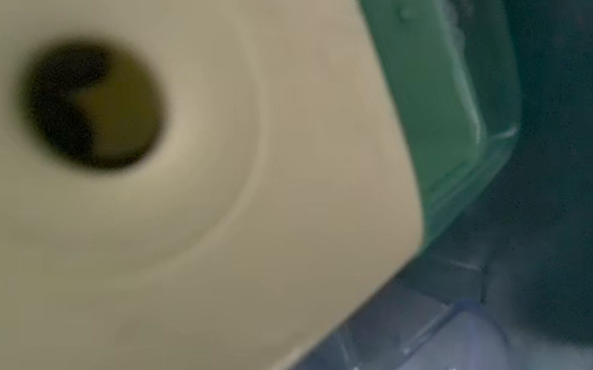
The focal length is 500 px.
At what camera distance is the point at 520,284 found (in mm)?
93

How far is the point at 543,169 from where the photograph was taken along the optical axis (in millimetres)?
79

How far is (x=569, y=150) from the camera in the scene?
2.92 inches

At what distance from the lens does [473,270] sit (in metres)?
0.102

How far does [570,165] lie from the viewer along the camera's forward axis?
0.075 meters
